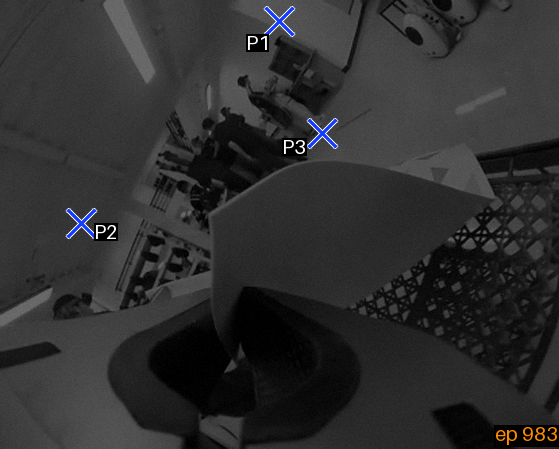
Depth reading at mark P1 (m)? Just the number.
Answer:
2.55
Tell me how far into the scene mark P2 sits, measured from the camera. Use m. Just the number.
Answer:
2.29
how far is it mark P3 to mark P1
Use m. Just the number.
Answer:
2.18
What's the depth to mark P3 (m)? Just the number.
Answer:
3.33
